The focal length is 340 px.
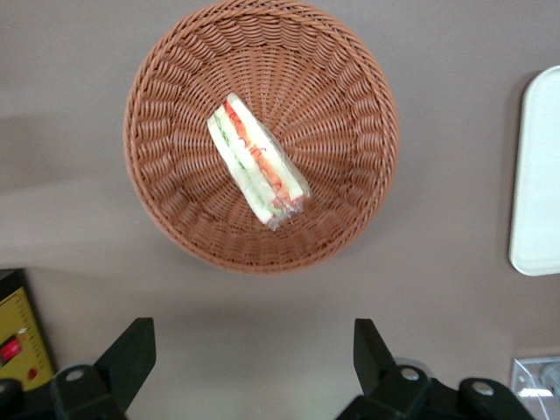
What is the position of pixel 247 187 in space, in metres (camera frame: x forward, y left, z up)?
(0.316, 0.033, 0.025)

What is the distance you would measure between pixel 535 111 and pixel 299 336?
1.382ft

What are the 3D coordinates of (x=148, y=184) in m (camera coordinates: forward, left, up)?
(0.379, 0.150, 0.034)

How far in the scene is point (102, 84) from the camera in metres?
0.391

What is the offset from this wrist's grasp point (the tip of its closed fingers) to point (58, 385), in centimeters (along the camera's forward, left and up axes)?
(-6.4, 5.4, 0.2)

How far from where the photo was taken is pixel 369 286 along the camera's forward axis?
18.69 inches

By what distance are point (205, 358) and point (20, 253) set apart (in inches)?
11.58

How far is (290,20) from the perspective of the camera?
1.064 feet

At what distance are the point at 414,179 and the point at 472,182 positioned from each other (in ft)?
0.248

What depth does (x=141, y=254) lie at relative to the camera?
45.8cm

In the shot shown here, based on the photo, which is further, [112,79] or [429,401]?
[112,79]

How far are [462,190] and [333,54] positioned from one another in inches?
9.37

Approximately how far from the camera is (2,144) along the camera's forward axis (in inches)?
16.20

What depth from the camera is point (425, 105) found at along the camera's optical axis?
0.400 meters

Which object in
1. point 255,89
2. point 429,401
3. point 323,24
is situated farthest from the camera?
point 255,89

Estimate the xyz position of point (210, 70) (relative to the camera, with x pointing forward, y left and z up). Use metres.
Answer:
(0.375, 0.080, 0.160)

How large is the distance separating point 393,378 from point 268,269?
0.307 meters

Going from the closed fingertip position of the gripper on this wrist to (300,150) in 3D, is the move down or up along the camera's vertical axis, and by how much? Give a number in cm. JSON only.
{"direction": "up", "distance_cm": 12.8}

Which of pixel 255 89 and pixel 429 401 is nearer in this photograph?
pixel 429 401

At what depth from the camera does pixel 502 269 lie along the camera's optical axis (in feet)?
1.533

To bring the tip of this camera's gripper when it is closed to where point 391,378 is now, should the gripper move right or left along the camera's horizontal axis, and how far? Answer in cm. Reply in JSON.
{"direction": "right", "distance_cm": 4.5}

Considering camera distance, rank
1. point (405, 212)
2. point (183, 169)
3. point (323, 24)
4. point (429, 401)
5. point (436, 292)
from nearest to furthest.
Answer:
point (429, 401) < point (323, 24) < point (183, 169) < point (405, 212) < point (436, 292)

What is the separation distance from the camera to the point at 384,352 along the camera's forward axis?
0.386 feet

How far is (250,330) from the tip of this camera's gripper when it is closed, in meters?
0.354

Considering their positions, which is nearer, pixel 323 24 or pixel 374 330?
pixel 374 330

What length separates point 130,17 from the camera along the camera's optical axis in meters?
0.371

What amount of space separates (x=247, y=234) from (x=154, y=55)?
222mm
